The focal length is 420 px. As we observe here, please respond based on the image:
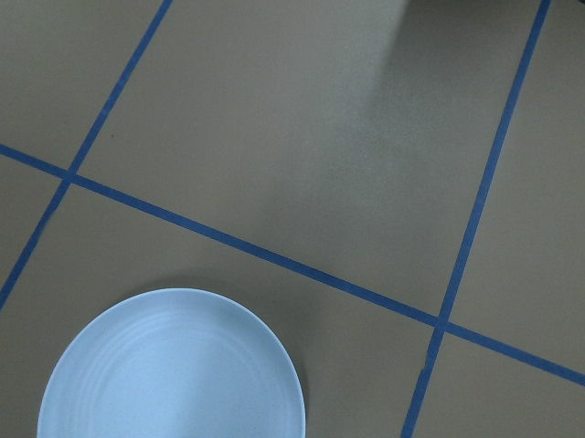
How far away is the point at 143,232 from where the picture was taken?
42.8 cm

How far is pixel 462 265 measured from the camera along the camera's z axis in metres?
0.419

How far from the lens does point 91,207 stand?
17.03 inches

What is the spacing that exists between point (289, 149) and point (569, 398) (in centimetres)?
36.0

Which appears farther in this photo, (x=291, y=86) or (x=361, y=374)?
(x=291, y=86)

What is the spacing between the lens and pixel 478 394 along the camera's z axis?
15.46 inches

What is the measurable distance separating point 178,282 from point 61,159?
0.601ft

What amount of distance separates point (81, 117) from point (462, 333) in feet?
1.476

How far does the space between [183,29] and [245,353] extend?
360mm

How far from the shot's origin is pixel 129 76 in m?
0.466

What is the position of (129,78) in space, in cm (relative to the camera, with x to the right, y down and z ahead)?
(-18.1, -15.4, 46.5)

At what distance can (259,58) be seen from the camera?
0.471 m

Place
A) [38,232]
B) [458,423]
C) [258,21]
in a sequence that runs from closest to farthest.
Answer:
[458,423] → [38,232] → [258,21]

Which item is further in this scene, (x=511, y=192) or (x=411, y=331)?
(x=511, y=192)

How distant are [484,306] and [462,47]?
0.284 meters

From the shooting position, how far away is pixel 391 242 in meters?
0.424

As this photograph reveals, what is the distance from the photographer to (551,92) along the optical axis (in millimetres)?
462

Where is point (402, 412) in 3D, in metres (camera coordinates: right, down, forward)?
(0.100, 0.180, 0.389)

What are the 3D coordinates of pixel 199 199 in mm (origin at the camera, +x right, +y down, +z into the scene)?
(-97, -19, 435)

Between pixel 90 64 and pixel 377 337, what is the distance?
0.424 metres

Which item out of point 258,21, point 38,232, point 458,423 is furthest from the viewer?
point 258,21

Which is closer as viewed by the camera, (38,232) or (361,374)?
(361,374)

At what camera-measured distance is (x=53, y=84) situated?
46.4 centimetres
